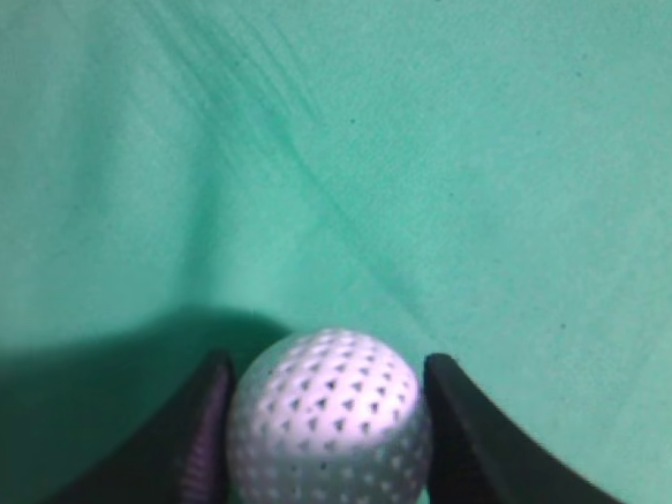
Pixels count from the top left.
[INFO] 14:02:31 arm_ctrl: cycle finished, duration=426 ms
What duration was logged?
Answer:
The logged duration was 426 ms.
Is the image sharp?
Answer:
No, it's rather soft and blurry.
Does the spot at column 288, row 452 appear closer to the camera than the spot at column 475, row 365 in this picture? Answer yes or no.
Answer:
Yes.
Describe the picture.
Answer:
A pale, dimpled ball sits between two dark gripper fingers in front of a creased green surface.
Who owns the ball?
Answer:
Can't tell from the photo.
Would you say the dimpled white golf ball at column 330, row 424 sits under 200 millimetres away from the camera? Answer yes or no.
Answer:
Yes.
